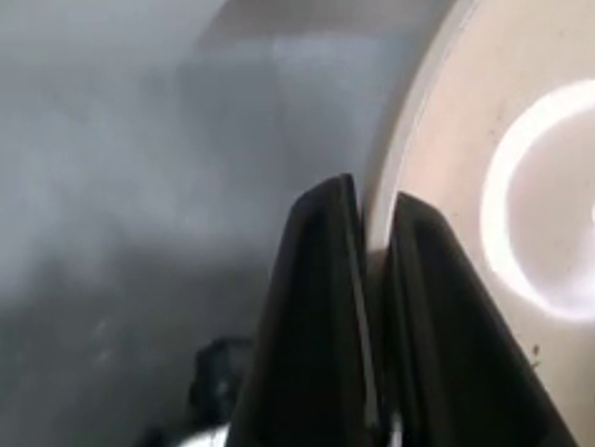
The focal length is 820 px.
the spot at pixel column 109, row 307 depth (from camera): 737 mm
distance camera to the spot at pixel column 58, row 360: 720 mm
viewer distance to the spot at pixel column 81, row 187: 731 mm
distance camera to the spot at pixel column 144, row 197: 751 mm
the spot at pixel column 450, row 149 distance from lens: 141 mm
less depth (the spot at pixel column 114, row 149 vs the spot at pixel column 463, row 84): the spot at pixel column 463, row 84
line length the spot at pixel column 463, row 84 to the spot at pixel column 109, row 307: 642 mm
